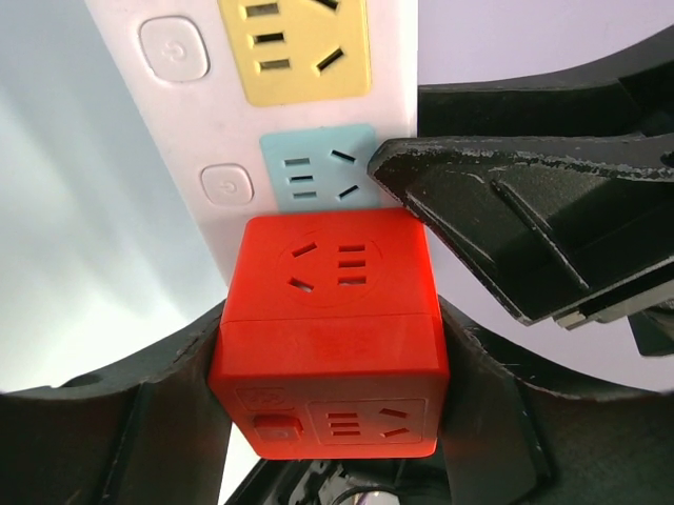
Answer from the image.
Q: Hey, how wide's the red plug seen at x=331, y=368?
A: 5.7 cm
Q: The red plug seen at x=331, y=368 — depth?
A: 9.7 cm
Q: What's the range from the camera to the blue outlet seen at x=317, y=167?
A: 11.9 cm
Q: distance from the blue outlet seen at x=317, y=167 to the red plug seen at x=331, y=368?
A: 5.7 cm
